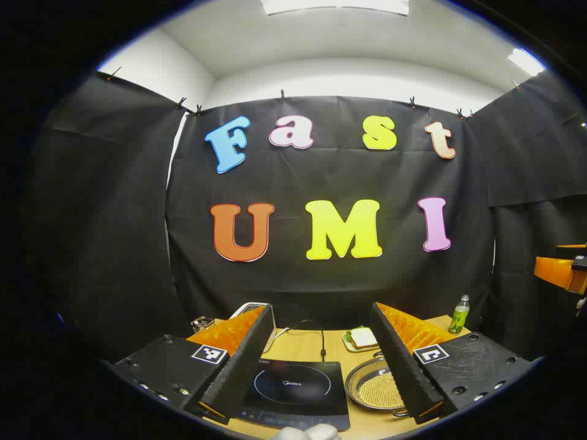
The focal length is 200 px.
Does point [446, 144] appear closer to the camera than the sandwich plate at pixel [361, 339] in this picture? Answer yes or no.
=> no
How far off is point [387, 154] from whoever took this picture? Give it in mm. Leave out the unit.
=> 827
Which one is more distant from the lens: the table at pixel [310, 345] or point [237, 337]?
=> table at pixel [310, 345]
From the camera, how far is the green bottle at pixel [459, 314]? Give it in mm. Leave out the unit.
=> 430
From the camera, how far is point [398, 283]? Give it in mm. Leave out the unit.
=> 753
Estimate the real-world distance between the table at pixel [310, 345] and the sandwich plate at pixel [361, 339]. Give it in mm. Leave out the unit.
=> 196
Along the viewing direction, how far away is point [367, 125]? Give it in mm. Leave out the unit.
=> 856
